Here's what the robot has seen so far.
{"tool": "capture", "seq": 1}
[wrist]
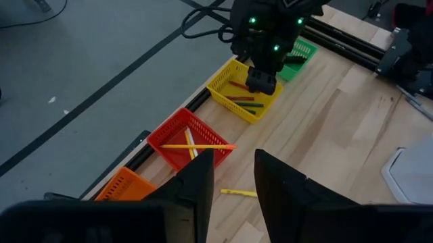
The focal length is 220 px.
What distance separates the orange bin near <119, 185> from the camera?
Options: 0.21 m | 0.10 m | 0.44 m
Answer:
0.44 m
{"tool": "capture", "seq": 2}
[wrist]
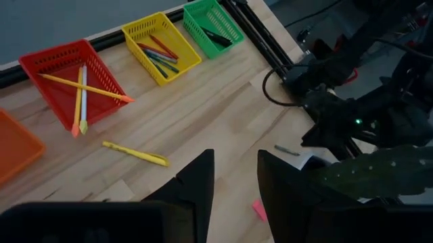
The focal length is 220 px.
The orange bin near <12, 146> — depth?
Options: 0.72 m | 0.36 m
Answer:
0.36 m
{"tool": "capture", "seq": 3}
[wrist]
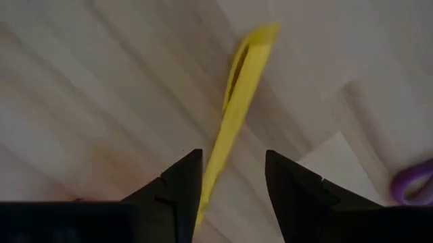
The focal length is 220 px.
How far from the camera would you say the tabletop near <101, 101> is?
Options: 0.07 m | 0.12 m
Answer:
0.12 m
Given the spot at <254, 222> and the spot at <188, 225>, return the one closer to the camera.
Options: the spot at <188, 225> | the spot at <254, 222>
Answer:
the spot at <188, 225>
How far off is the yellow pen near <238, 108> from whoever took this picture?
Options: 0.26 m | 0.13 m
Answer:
0.13 m
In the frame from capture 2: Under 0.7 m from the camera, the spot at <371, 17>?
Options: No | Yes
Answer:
Yes
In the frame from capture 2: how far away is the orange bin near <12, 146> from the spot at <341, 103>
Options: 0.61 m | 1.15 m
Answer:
0.61 m
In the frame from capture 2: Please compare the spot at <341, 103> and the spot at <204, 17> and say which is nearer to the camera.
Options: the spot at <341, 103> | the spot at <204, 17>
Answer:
the spot at <341, 103>
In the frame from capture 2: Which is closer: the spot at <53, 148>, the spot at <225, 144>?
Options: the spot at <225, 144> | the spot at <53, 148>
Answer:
the spot at <53, 148>
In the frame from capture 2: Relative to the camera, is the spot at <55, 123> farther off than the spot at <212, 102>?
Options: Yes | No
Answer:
No
